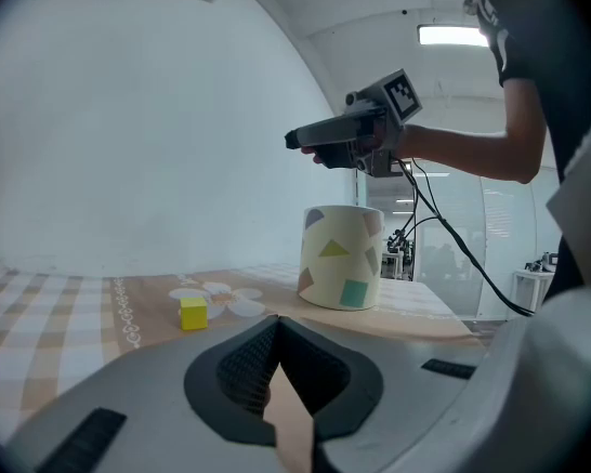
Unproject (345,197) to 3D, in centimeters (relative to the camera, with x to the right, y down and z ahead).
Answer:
(67.5, -51.7, 211.3)

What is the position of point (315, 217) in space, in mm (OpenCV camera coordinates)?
(39, -37, 312)

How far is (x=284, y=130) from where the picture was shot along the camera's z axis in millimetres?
799

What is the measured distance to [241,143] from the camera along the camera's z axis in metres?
0.551

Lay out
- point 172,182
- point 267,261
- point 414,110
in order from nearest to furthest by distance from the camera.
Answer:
point 414,110 → point 172,182 → point 267,261

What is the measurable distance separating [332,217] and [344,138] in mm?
139

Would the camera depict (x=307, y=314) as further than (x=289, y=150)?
No

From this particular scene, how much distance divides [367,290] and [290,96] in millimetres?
1162

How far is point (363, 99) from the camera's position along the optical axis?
0.188 metres

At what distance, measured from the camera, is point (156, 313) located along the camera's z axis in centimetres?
16.8

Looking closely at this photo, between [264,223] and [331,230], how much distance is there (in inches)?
17.65

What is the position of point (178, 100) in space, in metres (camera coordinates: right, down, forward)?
(-0.332, -0.396, 0.315)

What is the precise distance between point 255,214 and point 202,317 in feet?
1.673

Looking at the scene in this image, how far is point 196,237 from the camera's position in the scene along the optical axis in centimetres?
42.1

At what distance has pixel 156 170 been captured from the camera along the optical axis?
12.07 inches

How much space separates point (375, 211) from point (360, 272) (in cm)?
11.3

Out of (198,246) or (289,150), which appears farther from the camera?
(289,150)

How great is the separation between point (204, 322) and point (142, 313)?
9.6 cm

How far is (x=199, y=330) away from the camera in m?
0.164

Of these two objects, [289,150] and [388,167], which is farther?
[289,150]

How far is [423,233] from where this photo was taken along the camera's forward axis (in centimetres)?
239.0

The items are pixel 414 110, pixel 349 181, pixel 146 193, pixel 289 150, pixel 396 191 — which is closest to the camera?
pixel 414 110

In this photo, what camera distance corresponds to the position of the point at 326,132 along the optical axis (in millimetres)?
175
